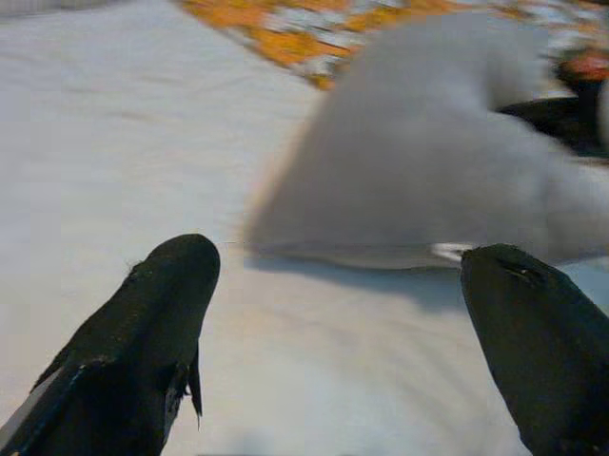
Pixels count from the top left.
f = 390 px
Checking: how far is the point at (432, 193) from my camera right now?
11.0 in

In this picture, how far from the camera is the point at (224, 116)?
21.8 in

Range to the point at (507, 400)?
3.1 in

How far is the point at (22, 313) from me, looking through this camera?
12.8 in

